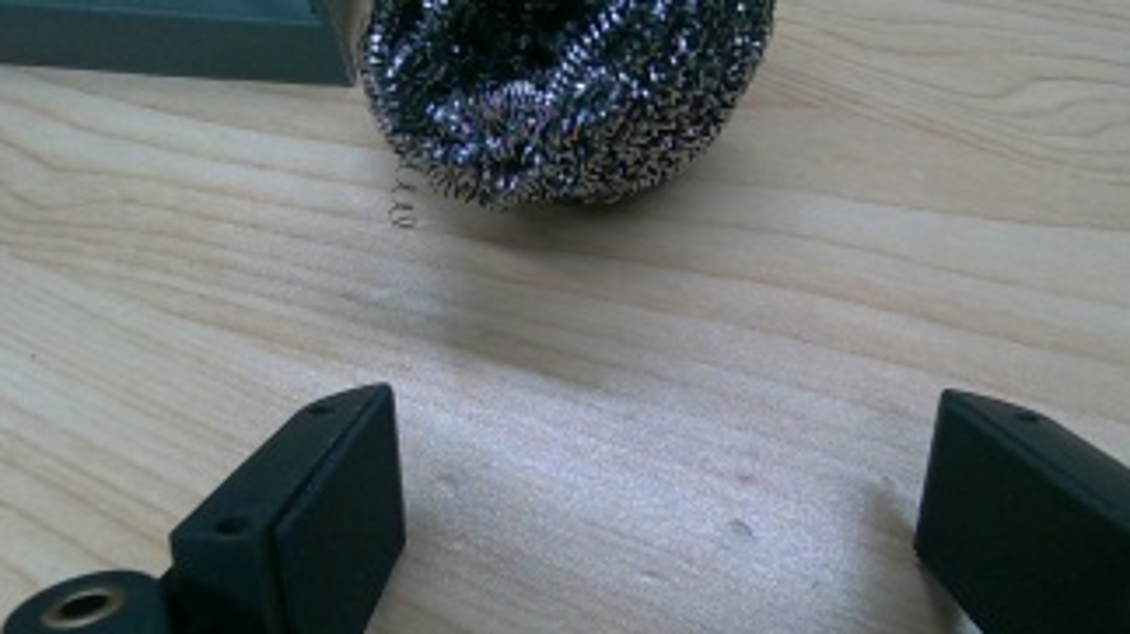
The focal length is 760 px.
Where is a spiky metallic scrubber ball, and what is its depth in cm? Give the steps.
Location: (554, 92)
Edge pixels: (369, 98), (739, 98)
Size in the image = 739 − 369 = 370 px
True size ≈ 4.9 cm
Depth = focal length × true size ÷ size in the image = 760 × 4.9 ÷ 370 = 10.1 cm
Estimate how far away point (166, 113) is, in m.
0.143
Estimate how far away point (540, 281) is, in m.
0.126
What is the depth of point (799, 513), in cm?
10.8
